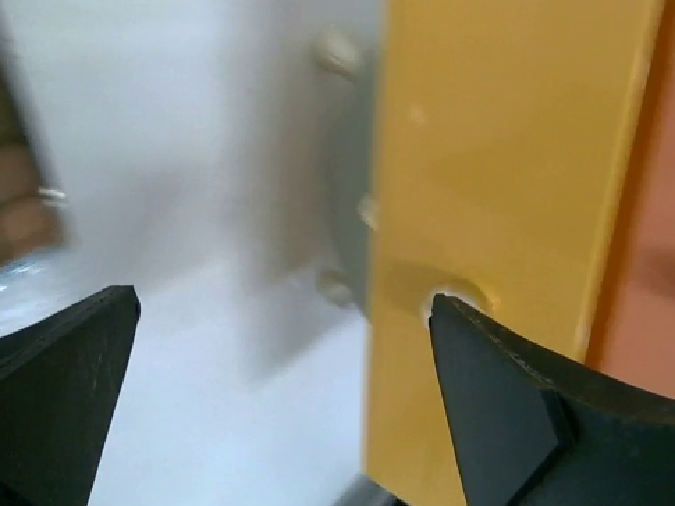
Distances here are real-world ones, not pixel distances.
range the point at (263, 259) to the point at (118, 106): 13 cm
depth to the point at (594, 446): 7 cm
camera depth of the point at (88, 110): 20 cm
